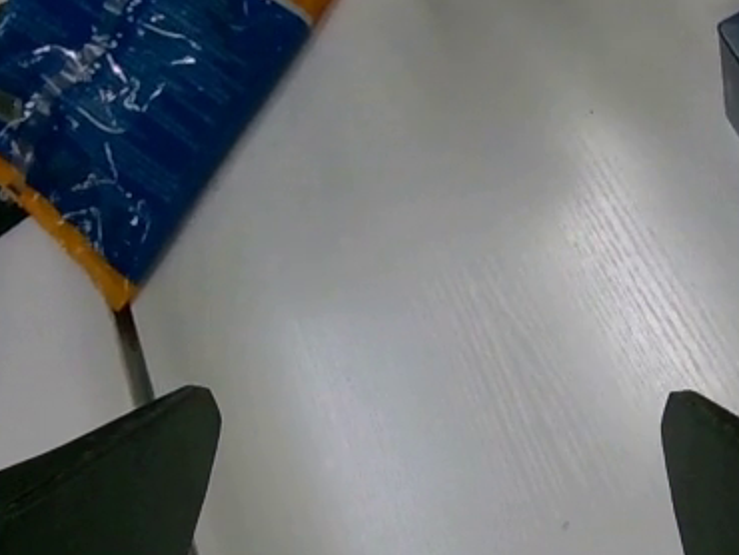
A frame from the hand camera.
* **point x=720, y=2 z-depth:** 402 millimetres
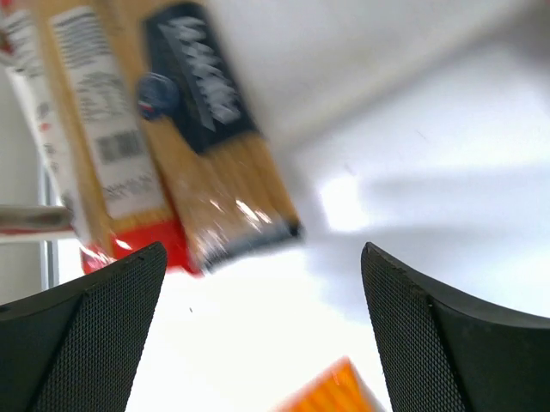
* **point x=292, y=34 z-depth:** 228 millimetres
